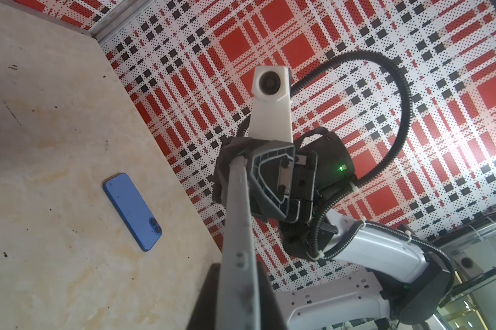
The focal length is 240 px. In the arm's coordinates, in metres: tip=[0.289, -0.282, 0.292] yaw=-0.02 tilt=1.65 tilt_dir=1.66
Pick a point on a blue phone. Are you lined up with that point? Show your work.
Blue phone: pixel (133, 212)
Going straight down, the gripper lands: below the picture
Error right in the picture ≈ 0.047 m
Error up in the picture ≈ 0.325 m
Picture right, in the arm's axes = (cos(yaw), sin(yaw)) = (cos(-0.02), sin(-0.02)) = (1.000, -0.020)
Picture up, in the arm's axes = (-sin(yaw), cos(yaw)) = (0.020, 1.000)
Move = error right * picture right + error up * picture up = 0.047 * (1.000, -0.020) + 0.325 * (0.020, 1.000) = (0.053, 0.324) m
Target = tip + move = (0.289, -0.282) + (0.053, 0.324) = (0.342, 0.042) m
Length of the move = sqrt(0.053^2 + 0.324^2) = 0.328 m
Lined up (within 0.02 m)? 0.328 >= 0.02, so no
